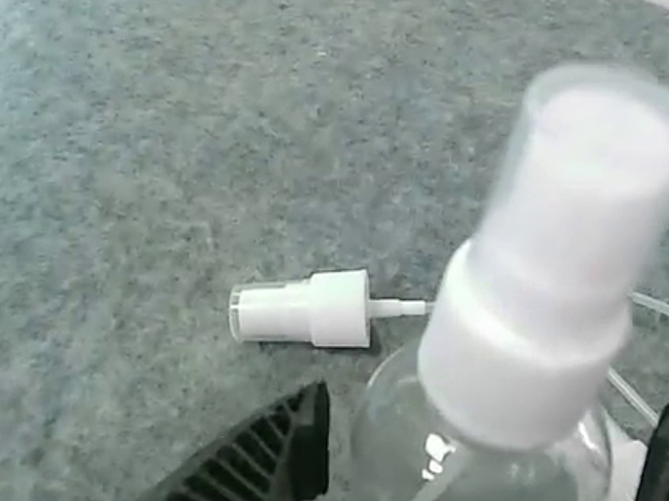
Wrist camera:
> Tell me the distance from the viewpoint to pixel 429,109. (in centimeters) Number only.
28.0
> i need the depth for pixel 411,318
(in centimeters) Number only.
22.5
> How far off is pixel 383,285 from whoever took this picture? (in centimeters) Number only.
23.3
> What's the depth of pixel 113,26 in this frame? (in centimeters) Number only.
32.1
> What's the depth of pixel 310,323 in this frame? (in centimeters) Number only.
21.5
